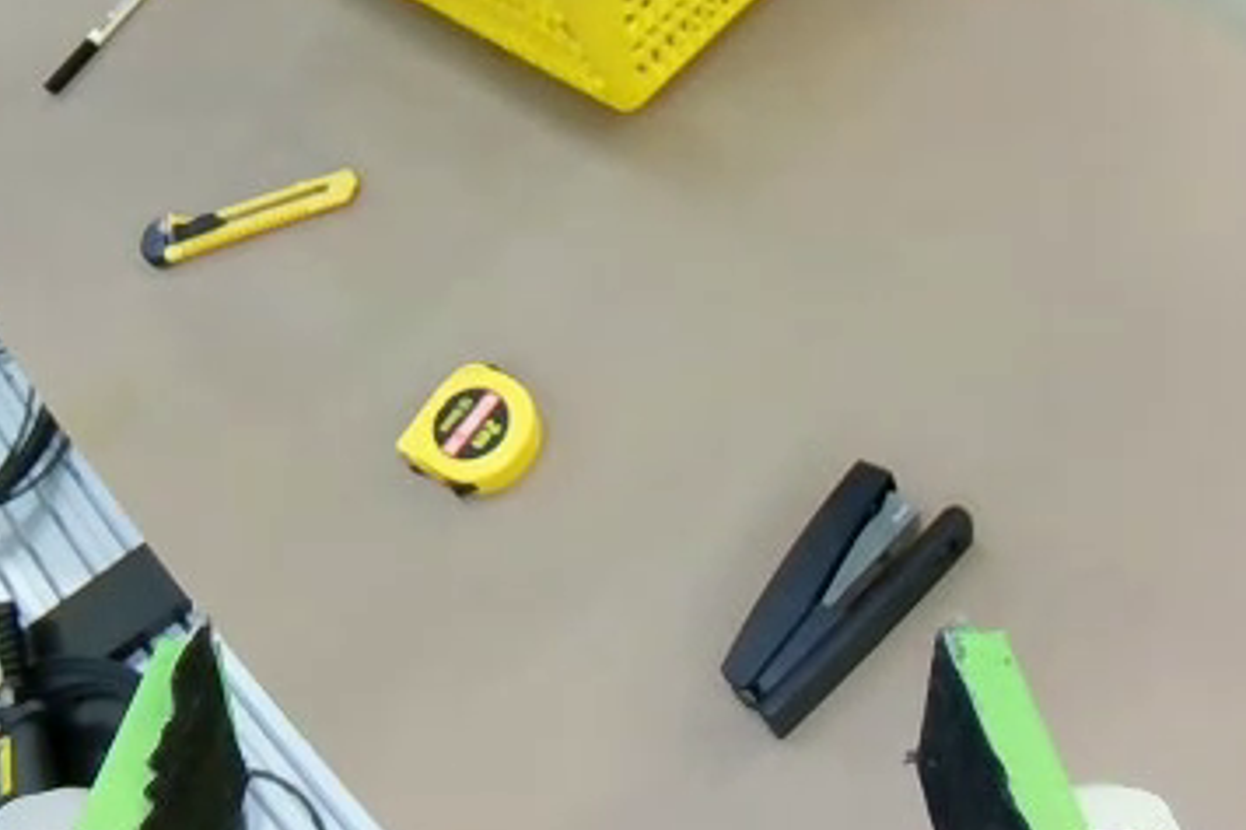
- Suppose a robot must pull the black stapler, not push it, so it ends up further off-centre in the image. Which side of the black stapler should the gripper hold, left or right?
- Right.
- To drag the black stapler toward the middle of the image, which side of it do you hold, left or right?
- Left.
